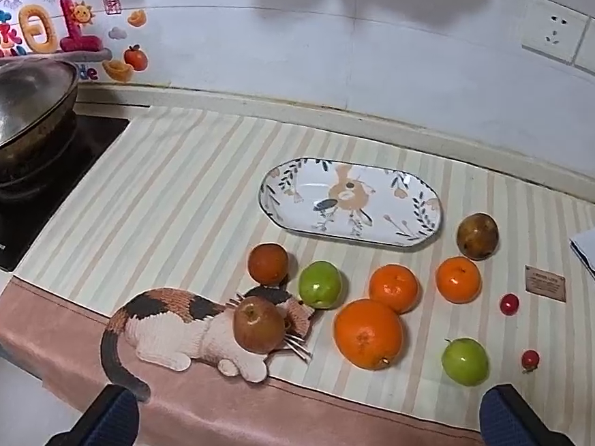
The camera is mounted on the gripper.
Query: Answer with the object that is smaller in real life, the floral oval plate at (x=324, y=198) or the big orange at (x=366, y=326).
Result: big orange
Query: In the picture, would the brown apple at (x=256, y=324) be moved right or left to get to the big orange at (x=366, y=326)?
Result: right
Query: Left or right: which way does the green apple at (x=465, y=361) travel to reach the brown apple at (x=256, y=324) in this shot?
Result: left
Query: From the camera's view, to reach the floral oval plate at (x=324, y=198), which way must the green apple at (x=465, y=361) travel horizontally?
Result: left
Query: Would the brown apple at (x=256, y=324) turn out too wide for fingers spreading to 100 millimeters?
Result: no
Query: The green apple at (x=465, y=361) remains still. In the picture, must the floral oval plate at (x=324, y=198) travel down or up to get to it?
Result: down
